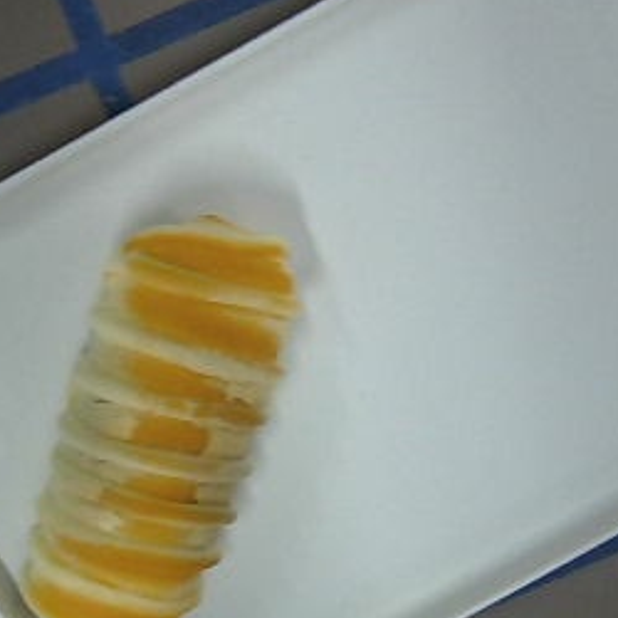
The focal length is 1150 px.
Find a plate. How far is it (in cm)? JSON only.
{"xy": [552, 334], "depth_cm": 41.1}
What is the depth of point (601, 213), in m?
0.401
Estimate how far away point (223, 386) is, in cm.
36.2
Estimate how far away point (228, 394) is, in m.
0.364
